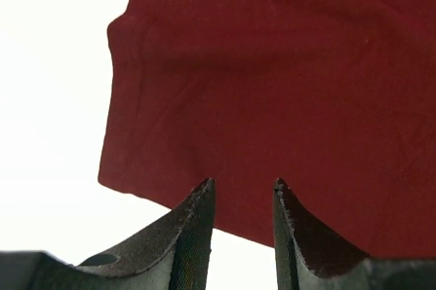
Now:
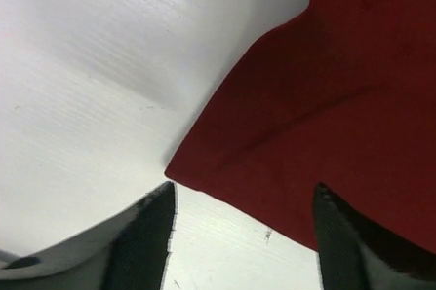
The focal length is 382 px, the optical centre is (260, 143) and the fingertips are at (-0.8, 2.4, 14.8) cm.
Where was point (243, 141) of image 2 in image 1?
[134, 139]
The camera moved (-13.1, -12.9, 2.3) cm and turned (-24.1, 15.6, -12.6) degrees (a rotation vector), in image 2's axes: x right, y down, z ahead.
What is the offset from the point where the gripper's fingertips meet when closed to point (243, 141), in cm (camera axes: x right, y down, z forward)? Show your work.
Match in image 1: (134, 139)
Lens distortion: small
With the camera's turn undone = (134, 139) rotated by (24.1, -15.6, 12.6) degrees = (3, -99)
Parallax in x = 3 - 243 = -240 px
Pixels from centre = 3 - 260 = -257 px
Depth = (focal length × move right - pixels from centre × move ahead) / parallax = (382 × (-13.1) - (-257) × 2.3) / (-240) = (-5004.2 - (-591.1)) / (-240) = -4413.1 / (-240) = 18.4 cm
Right of the camera = (x - centre x) × depth / focal length = (243 - 260) × 18.4 / 382 = -0.8 cm
Down from the camera = (y - centre y) × depth / focal length = (141 - 143) × 18.4 / 382 = -0.1 cm
Offset = (right, down, depth) - fingertips = (-0.8, -0.1, 18.4) - (-0.8, 2.4, 14.8) = (0.0, -2.5, 3.6) cm
If I closed now, would that point be between the fingertips? no
